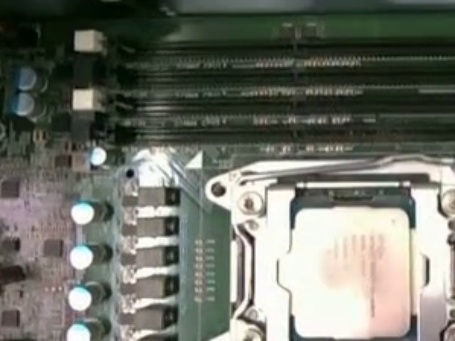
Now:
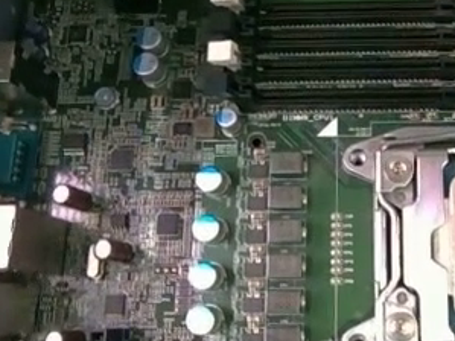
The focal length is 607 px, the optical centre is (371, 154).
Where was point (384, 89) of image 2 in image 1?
[243, 125]
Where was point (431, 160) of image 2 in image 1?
[280, 195]
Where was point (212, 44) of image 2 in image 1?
[76, 93]
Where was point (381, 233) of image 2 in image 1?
[236, 259]
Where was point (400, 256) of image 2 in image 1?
[252, 279]
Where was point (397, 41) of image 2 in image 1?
[256, 80]
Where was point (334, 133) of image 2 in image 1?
[198, 165]
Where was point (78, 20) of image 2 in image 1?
out of view
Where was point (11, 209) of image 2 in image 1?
out of view
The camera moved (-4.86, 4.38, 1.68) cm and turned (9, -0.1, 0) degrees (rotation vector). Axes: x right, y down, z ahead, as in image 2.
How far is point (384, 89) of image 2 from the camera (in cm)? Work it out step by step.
Same point in image 1: (243, 125)
Lens distortion: small
Corrected for the turn = (243, 125) rotated by (-9, 0.1, 0) degrees = (243, 221)
Disparity in x = 243 − 384 = -141 px
Pixels from centre = 243 − 371 = -128 px
Depth = (focal length × move right − pixels from centre × move ahead) ÷ disparity = (607 × (-4.86) − (-128) × 1.68) ÷ (-141) = (-2950.02 − (-215.04)) ÷ (-141) = -2734.98 ÷ (-141) = 19.4 cm
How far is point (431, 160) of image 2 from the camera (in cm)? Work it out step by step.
Same point in image 1: (280, 195)
Lens distortion: small
Corrected for the turn = (280, 195) rotated by (-9, 0.1, 0) degrees = (279, 293)
Disparity in x = 279 − 431 = -152 px
Pixels from centre = 279 − 371 = -92 px
Depth = (focal length × move right − pixels from centre × move ahead) ÷ disparity = (607 × (-4.86) − (-92) × 1.68) ÷ (-152) = (-2950.02 − (-154.56)) ÷ (-152) = -2795.46 ÷ (-152) = 18.4 cm
